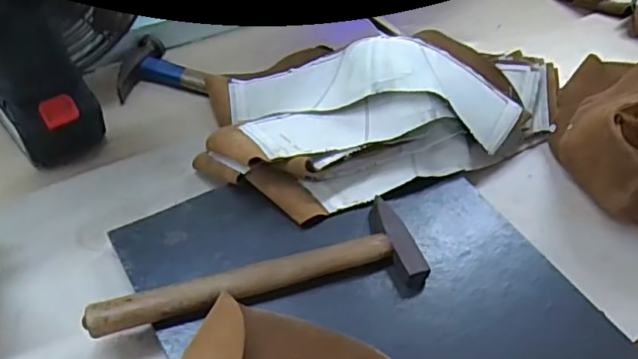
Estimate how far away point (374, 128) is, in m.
0.497
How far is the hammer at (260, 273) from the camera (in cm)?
44.6
